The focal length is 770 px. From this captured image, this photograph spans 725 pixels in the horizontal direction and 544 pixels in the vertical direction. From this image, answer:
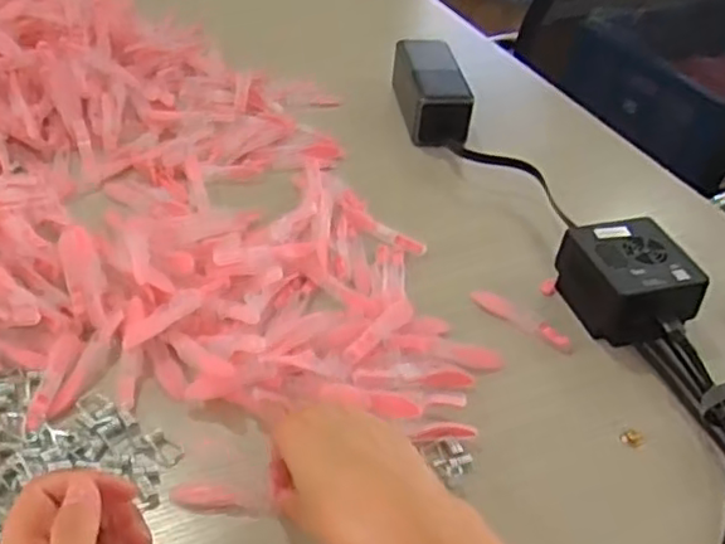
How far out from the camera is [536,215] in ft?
2.014

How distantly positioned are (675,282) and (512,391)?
0.431ft

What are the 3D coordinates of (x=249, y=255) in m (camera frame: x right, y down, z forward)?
(-0.076, -0.011, 0.520)

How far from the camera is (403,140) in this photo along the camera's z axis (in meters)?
0.710

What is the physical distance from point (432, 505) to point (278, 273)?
0.784ft

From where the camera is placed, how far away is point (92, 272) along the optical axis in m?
0.511

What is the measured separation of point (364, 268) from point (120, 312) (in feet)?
0.561

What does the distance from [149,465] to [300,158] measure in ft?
1.057

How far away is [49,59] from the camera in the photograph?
26.81 inches

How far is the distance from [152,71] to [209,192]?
0.166 m

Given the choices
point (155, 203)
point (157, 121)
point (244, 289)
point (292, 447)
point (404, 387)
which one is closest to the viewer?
point (292, 447)

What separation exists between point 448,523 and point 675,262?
29.7 cm

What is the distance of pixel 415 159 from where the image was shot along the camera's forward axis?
0.695m

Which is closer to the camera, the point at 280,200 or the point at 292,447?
the point at 292,447

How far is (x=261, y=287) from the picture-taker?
0.515m

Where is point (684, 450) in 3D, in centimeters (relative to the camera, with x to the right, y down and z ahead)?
(19.2, 10.6, 46.0)

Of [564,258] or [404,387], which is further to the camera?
[564,258]

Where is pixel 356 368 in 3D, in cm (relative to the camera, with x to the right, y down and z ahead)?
(-0.3, 5.9, 46.8)

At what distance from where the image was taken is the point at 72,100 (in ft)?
2.202

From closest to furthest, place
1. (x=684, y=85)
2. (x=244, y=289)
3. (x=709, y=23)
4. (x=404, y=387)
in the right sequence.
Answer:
(x=404, y=387) → (x=244, y=289) → (x=684, y=85) → (x=709, y=23)

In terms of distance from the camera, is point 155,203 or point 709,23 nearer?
point 155,203

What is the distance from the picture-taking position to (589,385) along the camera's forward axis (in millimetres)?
499

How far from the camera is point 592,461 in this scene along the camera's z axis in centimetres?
45.3
